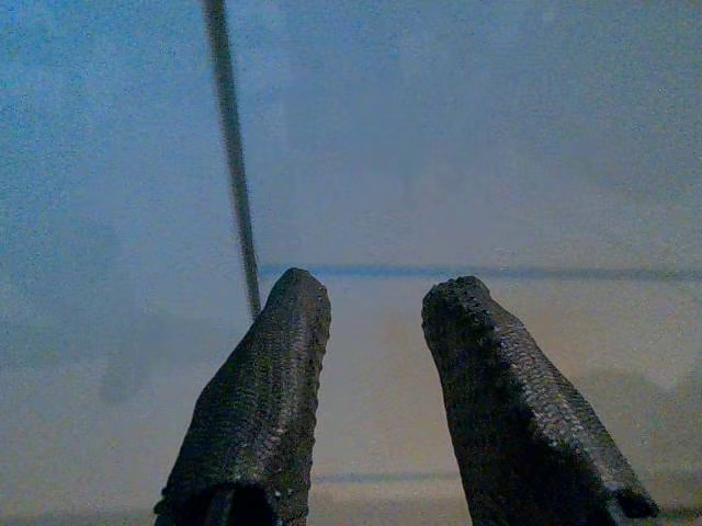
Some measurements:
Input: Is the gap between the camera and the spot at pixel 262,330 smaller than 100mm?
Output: Yes.
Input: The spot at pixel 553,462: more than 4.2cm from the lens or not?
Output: Yes.
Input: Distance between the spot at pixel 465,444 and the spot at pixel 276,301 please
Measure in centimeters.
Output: Straight line: 4.3cm.
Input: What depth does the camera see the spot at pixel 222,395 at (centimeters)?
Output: I'd estimate 6.4cm.
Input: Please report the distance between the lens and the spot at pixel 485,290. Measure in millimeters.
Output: I'd estimate 92mm.
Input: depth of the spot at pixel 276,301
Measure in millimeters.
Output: Somewhere near 84mm.
